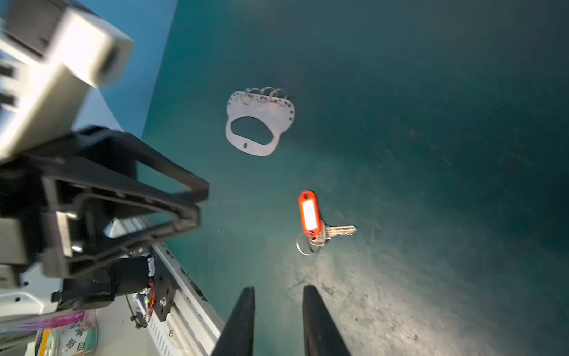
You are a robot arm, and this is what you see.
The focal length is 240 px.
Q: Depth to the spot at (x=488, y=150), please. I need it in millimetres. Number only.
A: 183
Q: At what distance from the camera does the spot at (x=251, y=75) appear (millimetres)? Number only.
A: 370
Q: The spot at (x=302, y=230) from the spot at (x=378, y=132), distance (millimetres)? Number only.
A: 128
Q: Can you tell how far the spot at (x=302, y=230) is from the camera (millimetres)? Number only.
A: 276
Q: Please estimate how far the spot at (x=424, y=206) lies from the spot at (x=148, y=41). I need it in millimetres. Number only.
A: 729
